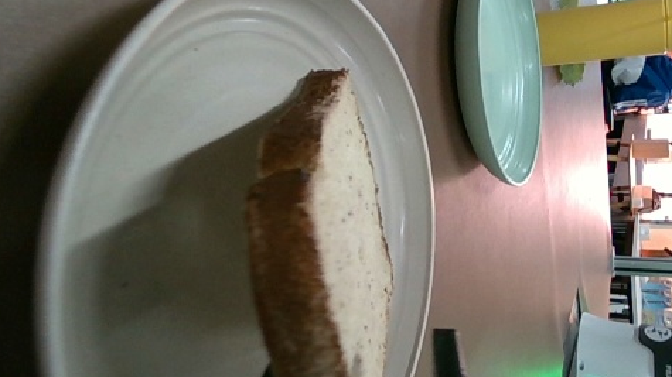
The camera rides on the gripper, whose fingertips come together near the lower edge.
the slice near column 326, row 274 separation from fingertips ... 8cm
